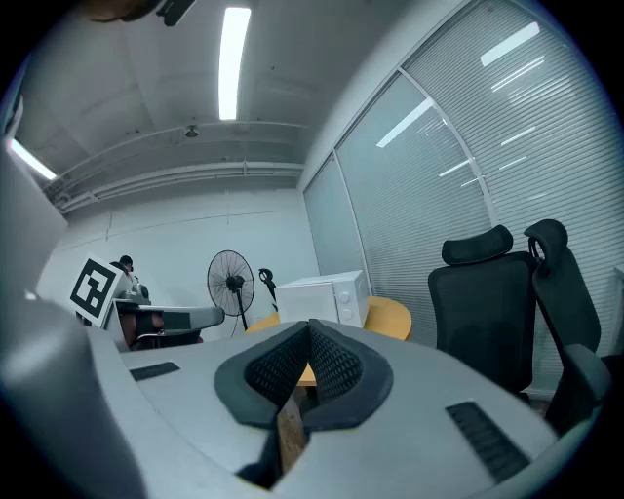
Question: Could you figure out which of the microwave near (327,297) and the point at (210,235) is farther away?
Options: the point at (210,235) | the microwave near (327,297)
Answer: the point at (210,235)

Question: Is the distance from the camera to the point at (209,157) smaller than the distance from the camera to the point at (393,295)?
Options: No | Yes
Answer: No

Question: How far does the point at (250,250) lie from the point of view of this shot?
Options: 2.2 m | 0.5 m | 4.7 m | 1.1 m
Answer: 2.2 m

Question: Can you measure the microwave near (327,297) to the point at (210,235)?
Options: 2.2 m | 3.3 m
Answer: 2.2 m

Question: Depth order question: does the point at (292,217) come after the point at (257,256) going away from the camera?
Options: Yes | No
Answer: Yes

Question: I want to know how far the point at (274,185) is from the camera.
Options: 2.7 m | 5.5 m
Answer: 2.7 m

